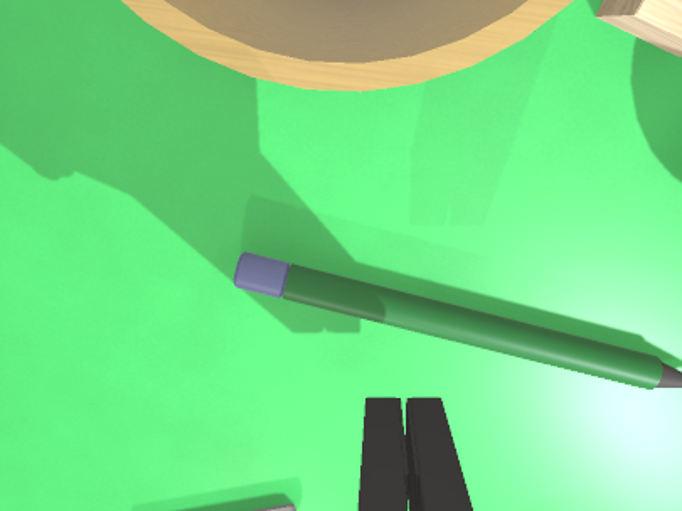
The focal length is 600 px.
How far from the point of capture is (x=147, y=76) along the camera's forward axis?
160mm

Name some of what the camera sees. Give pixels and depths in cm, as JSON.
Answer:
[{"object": "pen", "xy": [455, 322], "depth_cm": 17.1}]

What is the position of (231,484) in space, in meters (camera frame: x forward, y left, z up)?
(0.207, 0.037, -0.078)

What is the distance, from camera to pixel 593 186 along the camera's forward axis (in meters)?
0.165

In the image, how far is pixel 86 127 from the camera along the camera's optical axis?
165 mm

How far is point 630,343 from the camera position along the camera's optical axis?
0.182 m

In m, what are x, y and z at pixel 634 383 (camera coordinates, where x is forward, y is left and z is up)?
(0.176, -0.087, -0.038)

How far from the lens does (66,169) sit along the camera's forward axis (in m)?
0.170

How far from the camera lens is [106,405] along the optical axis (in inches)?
7.75

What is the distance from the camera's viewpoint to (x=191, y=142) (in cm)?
16.6

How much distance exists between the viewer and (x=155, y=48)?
157 mm
